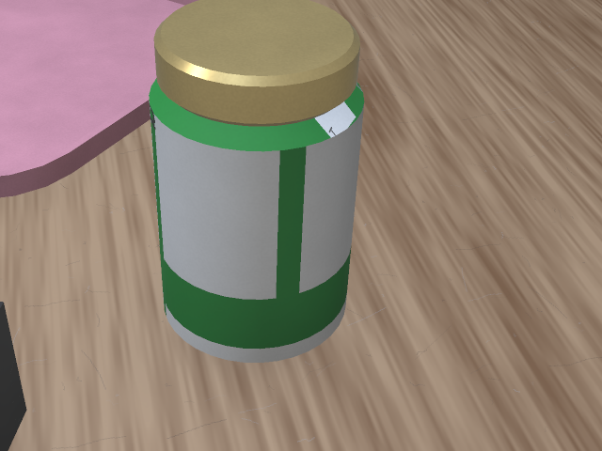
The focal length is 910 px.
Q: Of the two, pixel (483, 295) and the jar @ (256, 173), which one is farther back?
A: Pixel (483, 295), by depth.
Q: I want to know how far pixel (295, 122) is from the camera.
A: Somewhere near 24.3 cm.
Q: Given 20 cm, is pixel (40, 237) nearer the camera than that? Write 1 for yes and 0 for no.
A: 0
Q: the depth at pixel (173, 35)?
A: Close to 25.0 cm.
